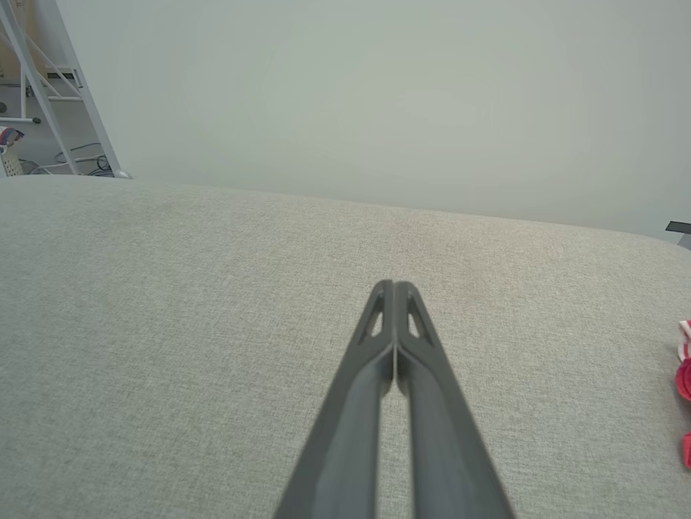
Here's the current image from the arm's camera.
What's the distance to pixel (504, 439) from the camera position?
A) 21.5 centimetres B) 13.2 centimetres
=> A) 21.5 centimetres
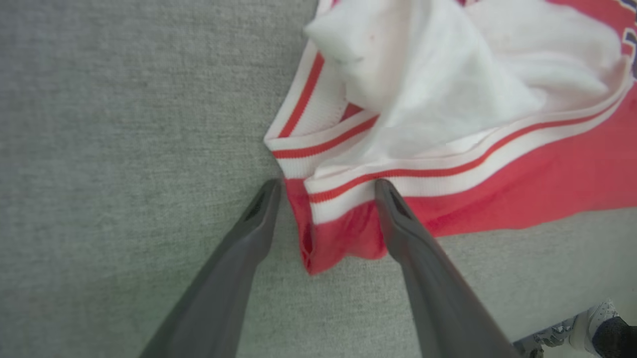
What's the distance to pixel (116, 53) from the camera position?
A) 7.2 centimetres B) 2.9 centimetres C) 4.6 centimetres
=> A) 7.2 centimetres
